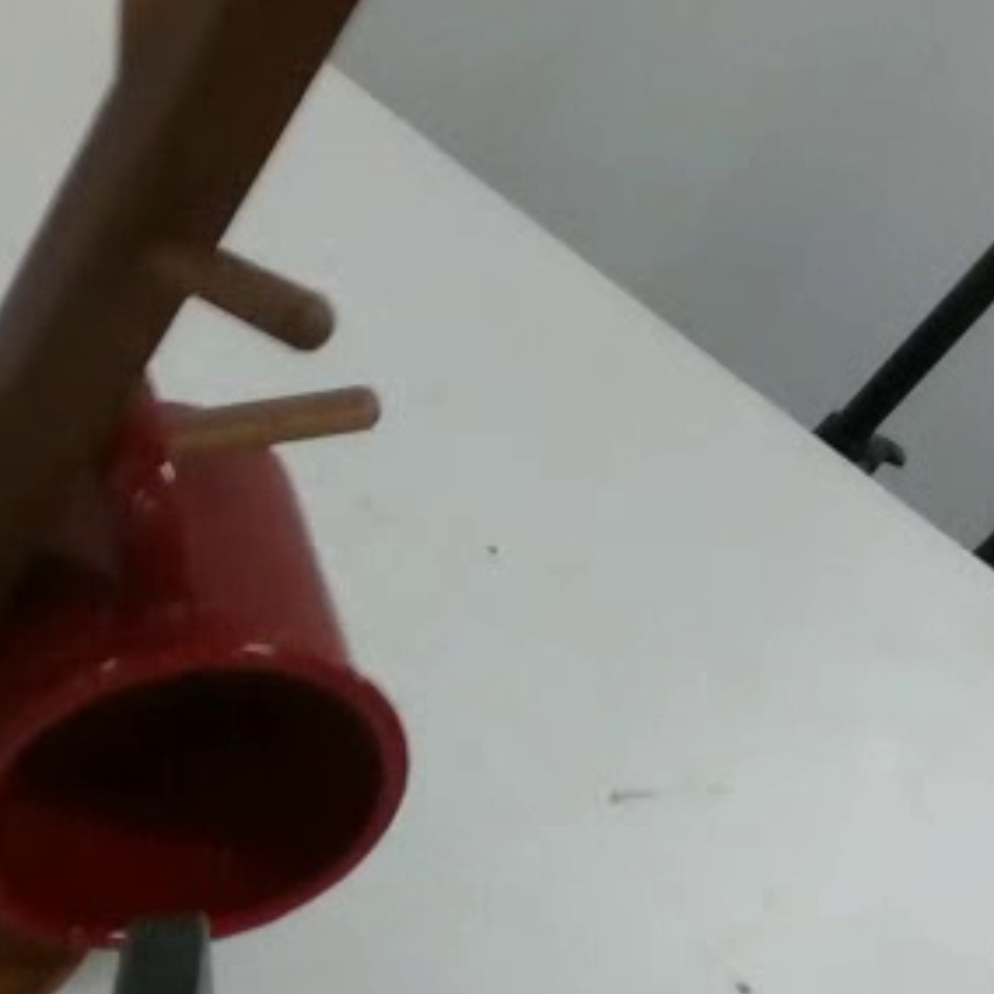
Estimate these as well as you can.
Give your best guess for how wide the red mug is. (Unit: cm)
9.6
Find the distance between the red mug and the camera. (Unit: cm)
50.3
